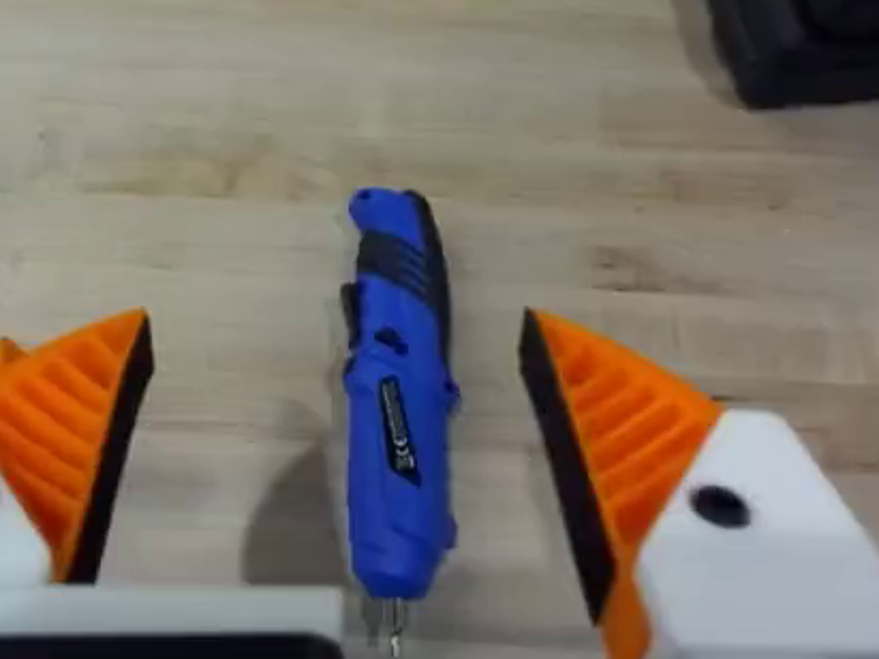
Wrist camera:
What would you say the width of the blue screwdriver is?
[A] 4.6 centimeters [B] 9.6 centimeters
A

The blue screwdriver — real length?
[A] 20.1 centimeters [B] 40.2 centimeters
A

